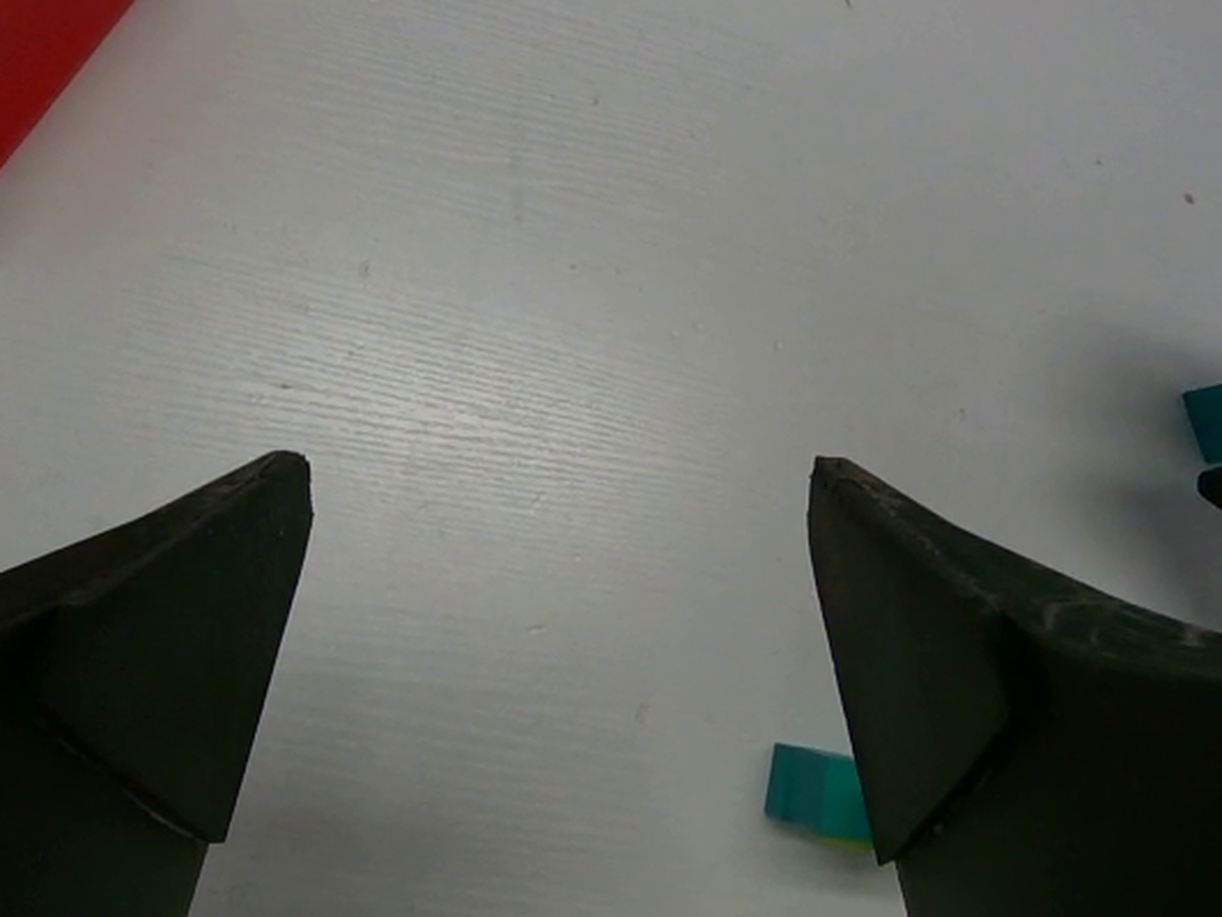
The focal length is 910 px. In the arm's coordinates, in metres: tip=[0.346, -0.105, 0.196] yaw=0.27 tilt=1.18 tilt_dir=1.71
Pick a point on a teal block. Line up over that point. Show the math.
Teal block: pixel (816, 791)
Going straight down, the gripper lands at: (419, 555)
Gap right in the picture ≈ 0.134 m
Gap up in the picture ≈ -0.078 m
Picture right, in the arm's axes = (cos(yaw), sin(yaw)) = (cos(0.27), sin(0.27)) = (0.964, 0.267)
Picture up, in the arm's axes = (-sin(yaw), cos(yaw)) = (-0.267, 0.964)
Move = gap right · picture right + gap up · picture up = 0.134 · (0.964, 0.267) + (-0.078) · (-0.267, 0.964) = (0.150, -0.039) m
New position = tip + move = (0.346, -0.105) + (0.150, -0.039) = (0.496, -0.144) m
Length of the move = √(0.150² + (-0.039)²) = 0.155 m
Already lined up (within 0.02 m)? 0.155 ≥ 0.02, so no
